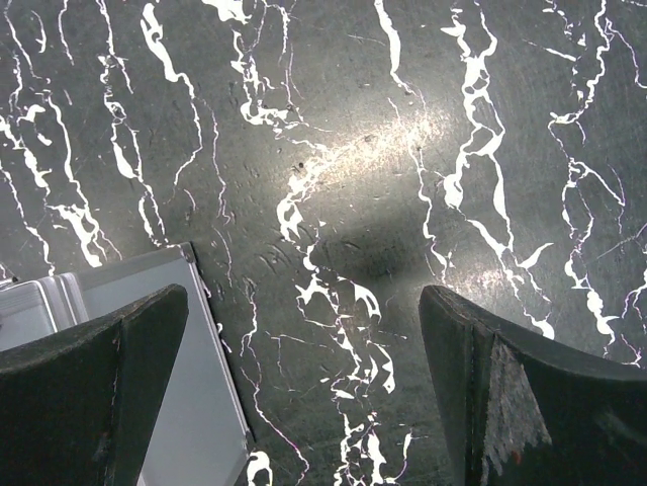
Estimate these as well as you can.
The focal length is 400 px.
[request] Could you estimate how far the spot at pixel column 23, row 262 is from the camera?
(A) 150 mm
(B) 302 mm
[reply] B
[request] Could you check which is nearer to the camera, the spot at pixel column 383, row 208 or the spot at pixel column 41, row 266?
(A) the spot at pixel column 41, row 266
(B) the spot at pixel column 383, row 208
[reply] B
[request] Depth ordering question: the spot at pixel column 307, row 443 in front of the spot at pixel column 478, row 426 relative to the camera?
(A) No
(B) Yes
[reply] A
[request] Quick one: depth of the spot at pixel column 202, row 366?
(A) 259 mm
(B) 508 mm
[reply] A
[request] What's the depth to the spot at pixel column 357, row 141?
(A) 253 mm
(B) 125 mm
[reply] A
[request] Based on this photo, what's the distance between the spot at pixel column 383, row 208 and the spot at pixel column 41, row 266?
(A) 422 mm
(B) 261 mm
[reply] B
